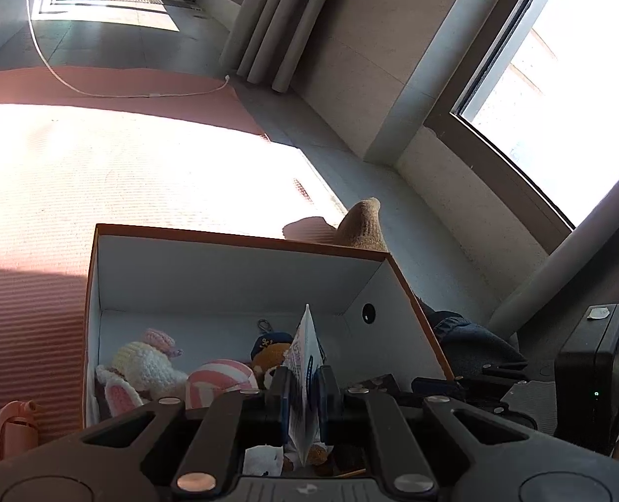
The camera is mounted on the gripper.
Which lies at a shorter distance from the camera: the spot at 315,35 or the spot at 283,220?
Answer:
The spot at 283,220.
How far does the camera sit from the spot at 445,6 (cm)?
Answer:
63.9 centimeters.
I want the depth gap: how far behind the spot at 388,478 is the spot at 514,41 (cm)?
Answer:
61.5 centimeters.
